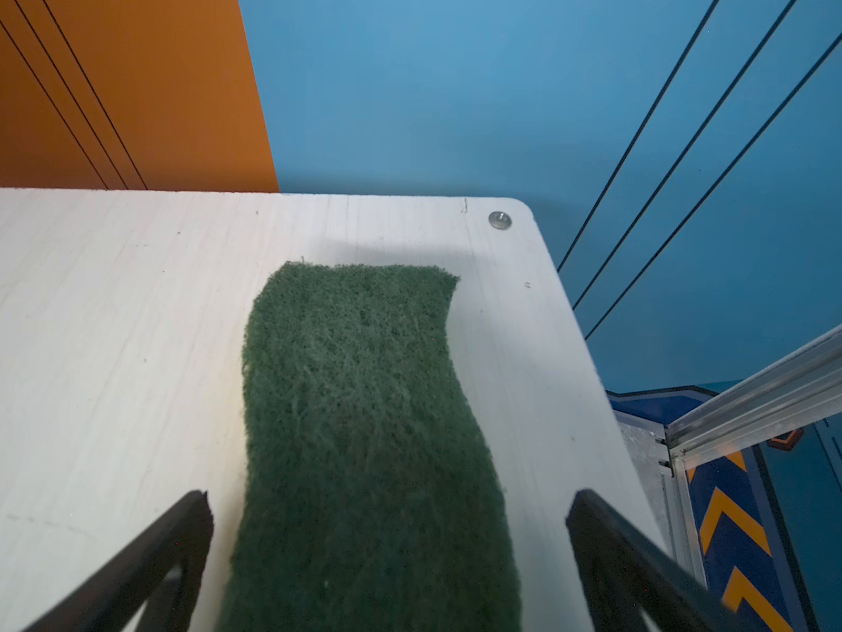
The displacement from the fingertips to the corner screw located at <499, 220> in the end-effector frame is 58 mm to the right, 41 mm up and 126 mm forward.
